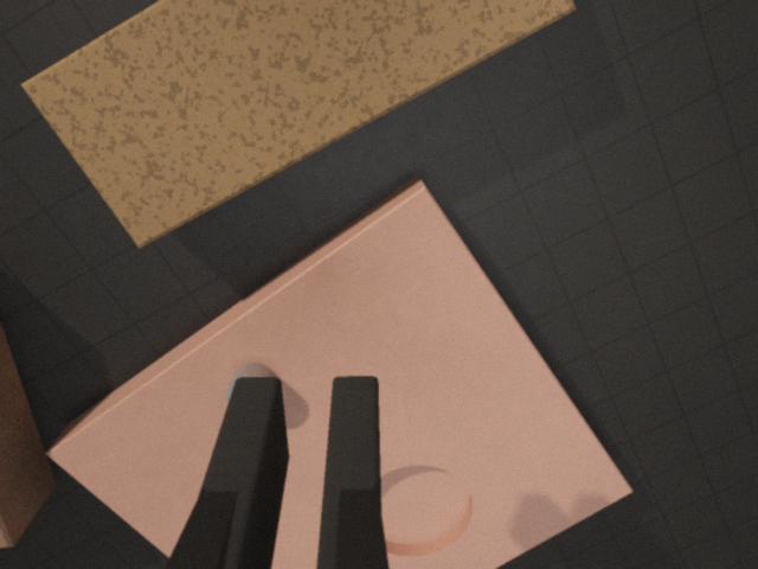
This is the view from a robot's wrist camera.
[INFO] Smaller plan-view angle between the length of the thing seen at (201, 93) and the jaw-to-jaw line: 27°
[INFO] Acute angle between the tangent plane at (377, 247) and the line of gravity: 90°
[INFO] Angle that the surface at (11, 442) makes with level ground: 90°
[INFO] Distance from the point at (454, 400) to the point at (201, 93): 10 cm
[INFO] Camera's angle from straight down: 22°
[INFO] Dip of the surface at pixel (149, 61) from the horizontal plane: 0°
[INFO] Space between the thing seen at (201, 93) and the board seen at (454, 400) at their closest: 2 cm
